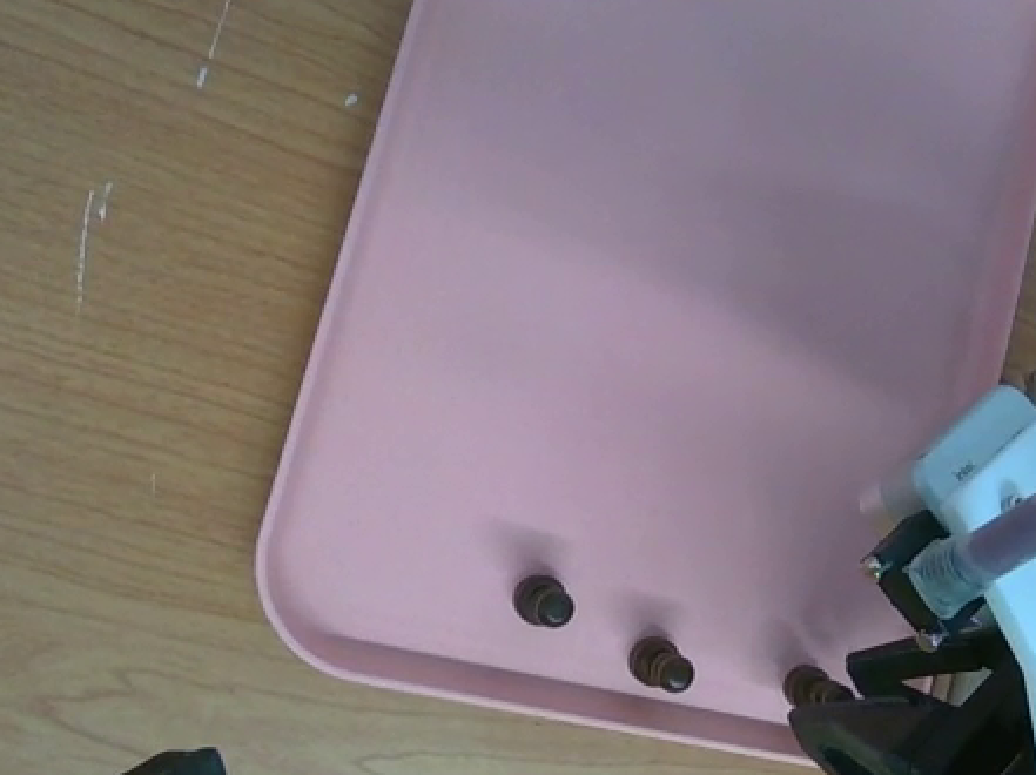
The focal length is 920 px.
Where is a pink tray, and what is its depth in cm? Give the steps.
Position in the image: (682, 261)
Edge pixels: (354, 208), (991, 382)
Apparent size = sqrt((991 - 354)^2 + (382 - 208)^2) = 660 px
Actual size: about 22.1 cm
Depth = focal length * actual size / apparent size = 920 * 22.1 / 660 = 30.8 cm
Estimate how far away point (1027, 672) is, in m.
0.18
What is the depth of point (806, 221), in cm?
31.3
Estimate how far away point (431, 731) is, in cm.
27.6
